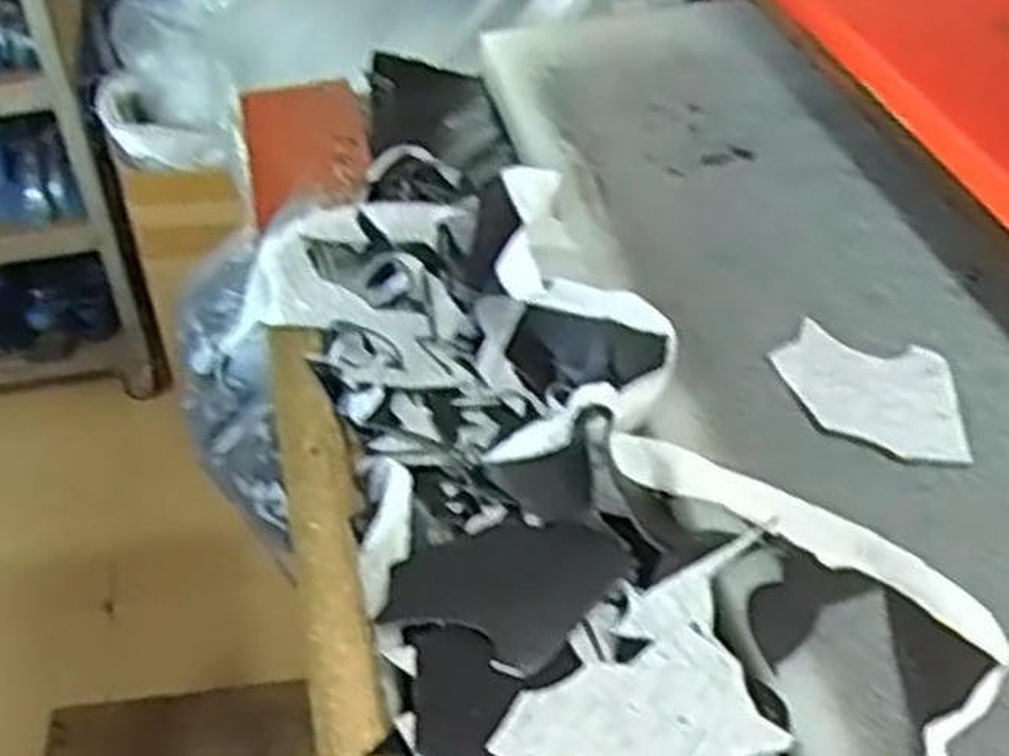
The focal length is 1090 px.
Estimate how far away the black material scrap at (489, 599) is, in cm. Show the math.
Edges: (392, 574), (629, 574)
True size ≈ 13.5 cm
Size in the image = 629 − 392 = 237 px
Distance from the camera = focal length × true size ÷ size in the image = 1090 × 13.5 ÷ 237 = 62.1 cm
